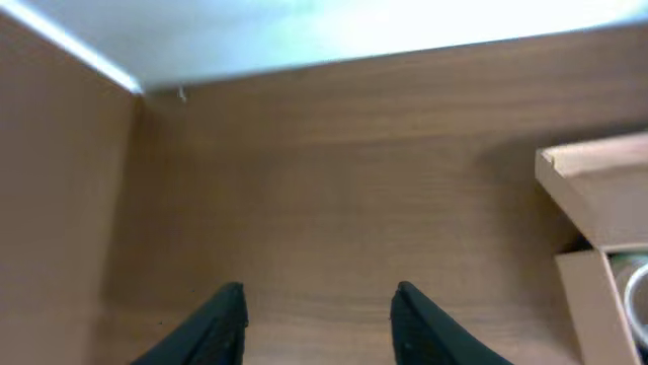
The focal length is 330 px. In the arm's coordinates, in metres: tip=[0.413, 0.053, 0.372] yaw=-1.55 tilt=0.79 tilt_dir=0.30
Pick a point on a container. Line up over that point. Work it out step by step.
Container: at (597, 188)
Going straight down, the gripper lands at: (396, 287)
Error right in the picture ≈ 0.227 m
Error up in the picture ≈ 0.107 m
Picture right, in the arm's axes = (cos(yaw), sin(yaw)) = (cos(-1.55), sin(-1.55)) = (0.021, -1.000)
Picture up, in the arm's axes = (-sin(yaw), cos(yaw)) = (1.000, 0.021)
Move = error right × picture right + error up × picture up = 0.227 × (0.021, -1.000) + 0.107 × (1.000, 0.021) = (0.112, -0.225) m
Goal = tip + move = (0.413, 0.053) + (0.112, -0.225) = (0.525, -0.172) m
Distance to move = √(0.112² + (-0.225)²) = 0.251 m
Lined up already (within 0.02 m)? 0.251 ≥ 0.02, so no
